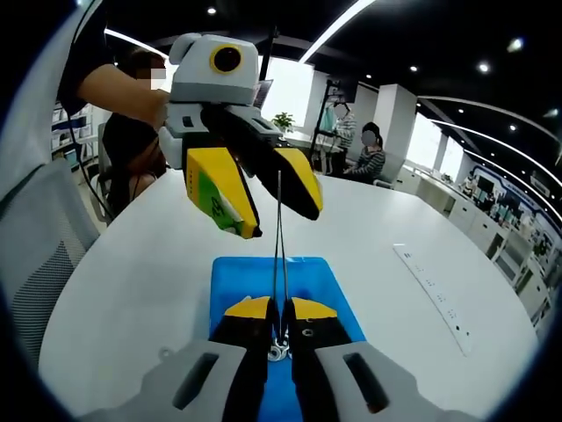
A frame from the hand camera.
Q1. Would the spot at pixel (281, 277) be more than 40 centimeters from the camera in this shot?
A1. no

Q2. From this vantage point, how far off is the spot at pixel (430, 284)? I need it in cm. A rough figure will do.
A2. 25

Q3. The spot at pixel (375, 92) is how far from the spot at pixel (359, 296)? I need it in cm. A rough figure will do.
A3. 516

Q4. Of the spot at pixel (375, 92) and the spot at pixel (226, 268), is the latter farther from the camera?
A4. no

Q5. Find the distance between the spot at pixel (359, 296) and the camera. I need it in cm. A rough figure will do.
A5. 22

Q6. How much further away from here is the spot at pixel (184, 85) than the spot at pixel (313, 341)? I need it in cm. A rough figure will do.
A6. 4

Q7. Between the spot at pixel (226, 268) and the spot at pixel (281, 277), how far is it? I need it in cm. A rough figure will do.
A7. 6

